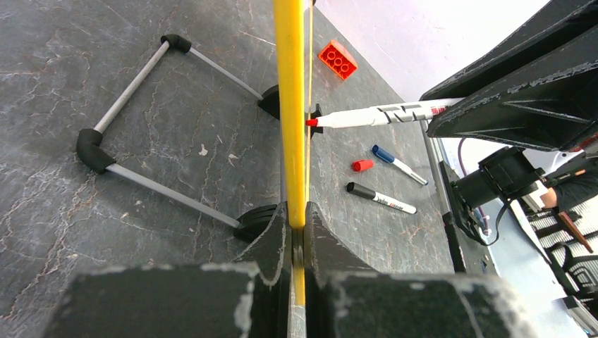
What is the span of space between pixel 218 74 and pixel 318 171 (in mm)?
134

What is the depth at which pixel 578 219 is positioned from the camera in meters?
3.19

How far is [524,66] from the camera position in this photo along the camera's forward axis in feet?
0.48

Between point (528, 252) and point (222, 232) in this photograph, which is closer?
point (222, 232)

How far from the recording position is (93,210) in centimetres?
15.2

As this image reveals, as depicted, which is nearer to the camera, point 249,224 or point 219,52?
point 249,224

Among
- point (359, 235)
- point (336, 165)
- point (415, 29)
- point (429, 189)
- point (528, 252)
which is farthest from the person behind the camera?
point (528, 252)

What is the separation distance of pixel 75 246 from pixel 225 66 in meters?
0.21

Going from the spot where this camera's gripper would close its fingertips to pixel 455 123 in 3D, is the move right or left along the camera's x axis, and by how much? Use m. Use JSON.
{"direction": "right", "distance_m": 0.081}

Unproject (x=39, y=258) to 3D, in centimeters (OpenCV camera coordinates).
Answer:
(-11.2, 3.7, 12.8)

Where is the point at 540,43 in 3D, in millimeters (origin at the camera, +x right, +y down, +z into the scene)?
(117, -63, 150)

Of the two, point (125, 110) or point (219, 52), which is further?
point (219, 52)

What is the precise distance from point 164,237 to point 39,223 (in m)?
0.06

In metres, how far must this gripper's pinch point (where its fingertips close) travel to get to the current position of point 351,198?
0.19

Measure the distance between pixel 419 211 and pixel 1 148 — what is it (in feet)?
1.45

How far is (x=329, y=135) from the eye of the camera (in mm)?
376

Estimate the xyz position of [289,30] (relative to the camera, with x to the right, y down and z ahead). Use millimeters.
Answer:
(-3, -29, 63)

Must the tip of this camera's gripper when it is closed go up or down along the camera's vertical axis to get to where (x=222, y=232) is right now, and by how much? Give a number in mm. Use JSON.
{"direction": "down", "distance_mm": 22}

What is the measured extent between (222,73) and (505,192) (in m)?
0.52

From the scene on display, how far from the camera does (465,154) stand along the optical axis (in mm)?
887

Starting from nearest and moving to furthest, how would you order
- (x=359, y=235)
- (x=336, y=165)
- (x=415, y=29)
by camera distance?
(x=359, y=235) → (x=336, y=165) → (x=415, y=29)

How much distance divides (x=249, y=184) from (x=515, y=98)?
0.579ft

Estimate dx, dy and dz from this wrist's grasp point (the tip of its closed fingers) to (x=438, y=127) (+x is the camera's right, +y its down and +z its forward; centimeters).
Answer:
(7.3, -4.1, 1.1)

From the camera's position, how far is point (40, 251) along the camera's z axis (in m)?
0.13

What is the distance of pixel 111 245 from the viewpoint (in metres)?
0.15

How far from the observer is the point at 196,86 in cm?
25.6

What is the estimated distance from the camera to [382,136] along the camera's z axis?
0.51m
